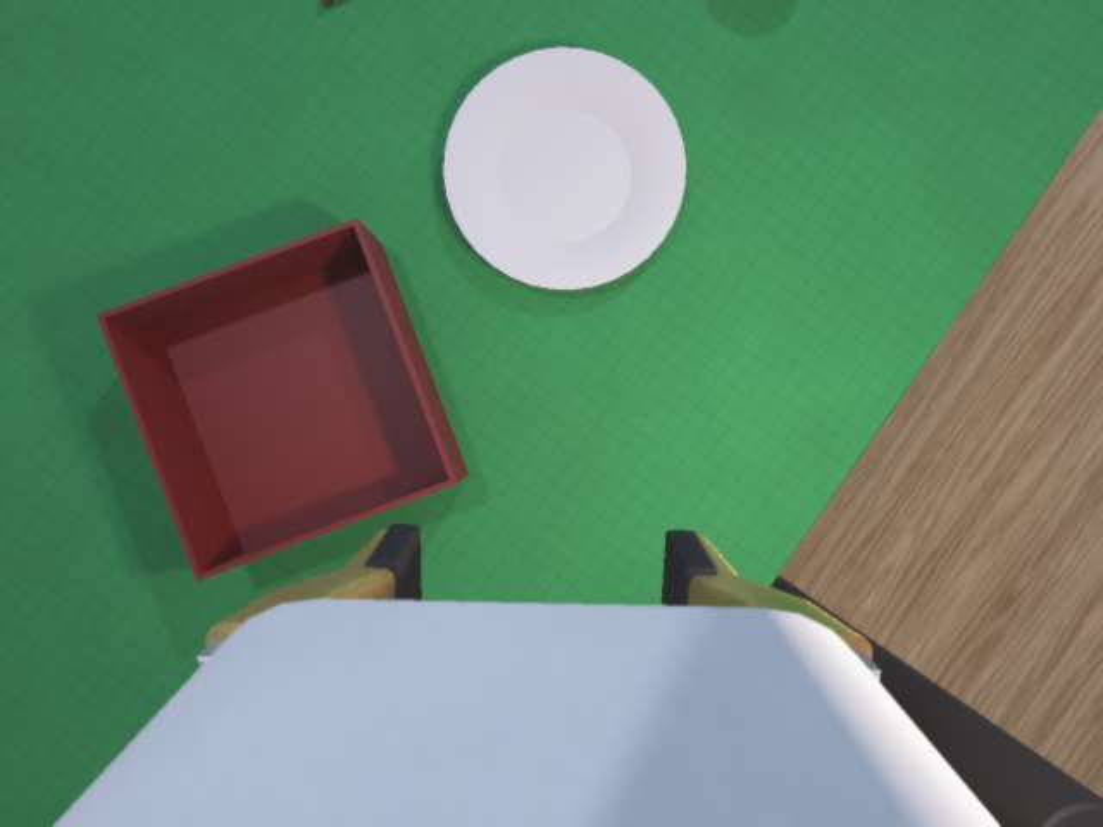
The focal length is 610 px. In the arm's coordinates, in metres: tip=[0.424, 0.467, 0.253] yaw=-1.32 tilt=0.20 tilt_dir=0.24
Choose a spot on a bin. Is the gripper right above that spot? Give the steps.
Bin: pixel (283, 397)
Going straight down, the gripper lands at: (543, 461)
Gap right in the picture ≈ -0.193 m
Gap up in the picture ≈ 0.043 m
Picture right, in the arm's axes = (cos(yaw), sin(yaw)) = (cos(-1.32), sin(-1.32)) = (0.248, -0.969)
Picture up, in the arm's axes = (-sin(yaw), cos(yaw)) = (0.969, 0.248)
Move = gap right × picture right + gap up × picture up = -0.193 × (0.248, -0.969) + 0.043 × (0.969, 0.248) = (-0.006, 0.198) m
New position = tip + move = (0.424, 0.467) + (-0.006, 0.198) = (0.418, 0.665) m
Distance to move = √((-0.006)² + 0.198²) = 0.198 m
Lined up (within 0.02 m)? 0.198 ≥ 0.02, so no
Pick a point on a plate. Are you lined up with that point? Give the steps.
Plate: pixel (564, 167)
Going straight down, the gripper lands at: (543, 461)
Gap right in the picture ≈ 0.010 m
Gap up in the picture ≈ 0.218 m
Picture right, in the arm's axes = (cos(yaw), sin(yaw)) = (cos(-1.32), sin(-1.32)) = (0.248, -0.969)
Picture up, in the arm's axes = (-sin(yaw), cos(yaw)) = (0.969, 0.248)
Move = gap right × picture right + gap up × picture up = 0.010 × (0.248, -0.969) + 0.218 × (0.969, 0.248) = (0.214, 0.044) m
New position = tip + move = (0.424, 0.467) + (0.214, 0.044) = (0.638, 0.511) m
Distance to move = √(0.214² + 0.044²) = 0.218 m
Lined up (within 0.02 m)? 0.218 ≥ 0.02, so no
